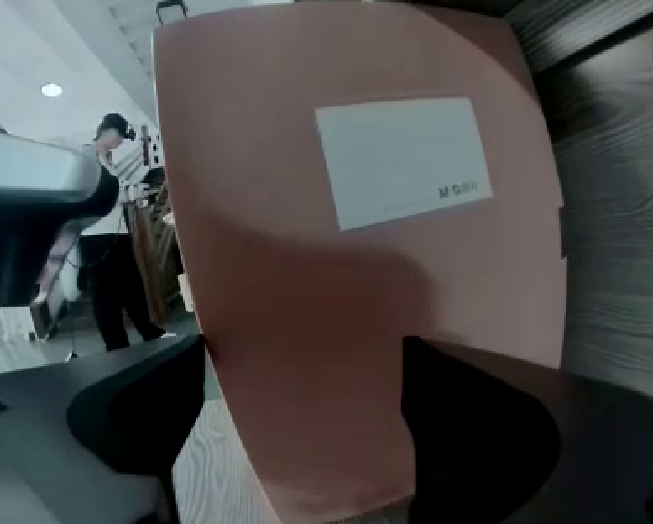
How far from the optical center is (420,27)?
9.7 cm

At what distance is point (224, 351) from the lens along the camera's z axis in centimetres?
9.5

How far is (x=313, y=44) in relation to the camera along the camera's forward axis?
0.086 meters

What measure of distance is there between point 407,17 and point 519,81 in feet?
0.276

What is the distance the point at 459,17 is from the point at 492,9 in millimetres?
53

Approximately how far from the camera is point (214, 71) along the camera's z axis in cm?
9.0

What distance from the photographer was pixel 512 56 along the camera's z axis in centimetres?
11.3

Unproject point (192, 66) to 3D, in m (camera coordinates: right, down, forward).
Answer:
(-0.065, -0.094, 0.090)

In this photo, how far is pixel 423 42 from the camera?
0.320 ft

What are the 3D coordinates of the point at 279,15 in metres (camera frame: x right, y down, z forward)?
(-0.019, -0.111, 0.081)

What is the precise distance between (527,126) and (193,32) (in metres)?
0.196

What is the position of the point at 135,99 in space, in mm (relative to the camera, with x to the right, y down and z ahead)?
(-2065, -1686, 1910)

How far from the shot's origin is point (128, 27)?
1157 mm

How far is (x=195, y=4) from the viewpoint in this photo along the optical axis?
1.206 meters

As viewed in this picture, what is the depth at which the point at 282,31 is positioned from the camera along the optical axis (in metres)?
0.082
